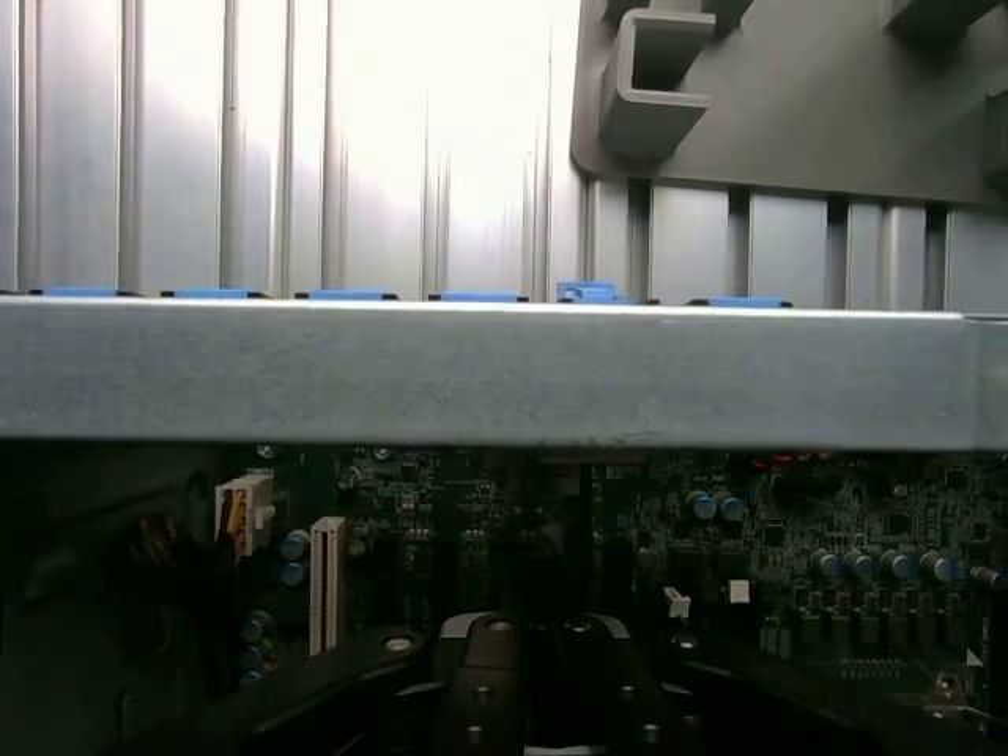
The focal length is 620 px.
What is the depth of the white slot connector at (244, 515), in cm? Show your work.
Real span ≈ 2.6 cm
Opposite edges: (244, 476), (244, 555)
Span in pixels = 555 − 476 = 79 px
Distance = focal length × real span ÷ span in pixels = 620 × 2.6 ÷ 79 = 20.4 cm
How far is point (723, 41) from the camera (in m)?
0.235
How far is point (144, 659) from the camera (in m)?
0.175
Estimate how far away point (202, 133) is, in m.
0.237
